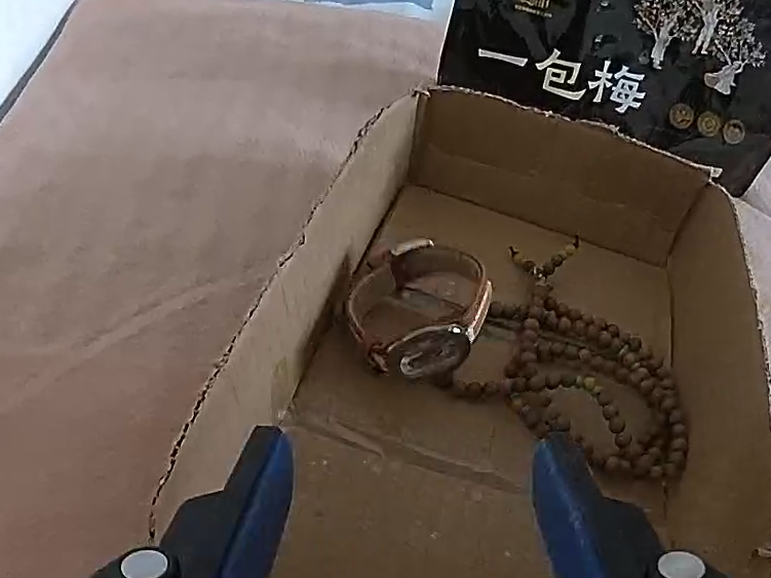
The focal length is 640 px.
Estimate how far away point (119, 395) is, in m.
0.23
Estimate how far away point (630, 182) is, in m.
0.31
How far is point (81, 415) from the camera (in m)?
0.22
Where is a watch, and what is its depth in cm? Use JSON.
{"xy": [419, 352], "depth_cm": 23.8}
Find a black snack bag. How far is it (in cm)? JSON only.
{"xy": [579, 18], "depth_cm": 35.2}
